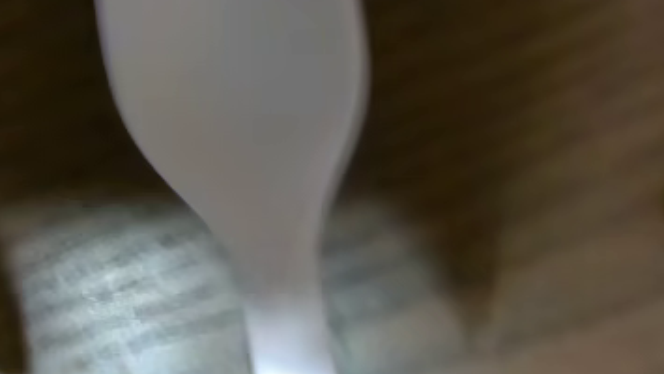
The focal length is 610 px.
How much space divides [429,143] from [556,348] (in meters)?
0.048

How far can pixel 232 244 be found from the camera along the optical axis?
0.095 m

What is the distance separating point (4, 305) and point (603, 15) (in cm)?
10.2

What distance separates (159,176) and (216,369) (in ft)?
0.121

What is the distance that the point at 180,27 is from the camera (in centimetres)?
8.2

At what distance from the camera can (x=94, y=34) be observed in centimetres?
8.0

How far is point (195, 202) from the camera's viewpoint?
9.2 cm

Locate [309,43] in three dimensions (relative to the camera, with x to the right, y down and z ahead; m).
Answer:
(-0.003, -0.020, 0.086)

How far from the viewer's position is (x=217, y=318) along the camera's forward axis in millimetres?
100

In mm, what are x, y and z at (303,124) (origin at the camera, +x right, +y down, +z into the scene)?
(-4, -9, 90)

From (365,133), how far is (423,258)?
0.024 meters

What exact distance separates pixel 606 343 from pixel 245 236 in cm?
7.0

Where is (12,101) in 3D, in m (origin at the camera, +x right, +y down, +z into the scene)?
(-0.045, -0.012, 0.081)

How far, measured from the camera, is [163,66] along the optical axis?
0.273 ft

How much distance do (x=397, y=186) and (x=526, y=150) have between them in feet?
0.068

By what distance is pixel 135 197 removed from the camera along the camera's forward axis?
0.090 meters

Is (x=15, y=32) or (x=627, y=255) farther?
(x=627, y=255)

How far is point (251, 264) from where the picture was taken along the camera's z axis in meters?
0.097

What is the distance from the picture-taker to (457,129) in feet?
0.314

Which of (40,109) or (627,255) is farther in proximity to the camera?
(627,255)
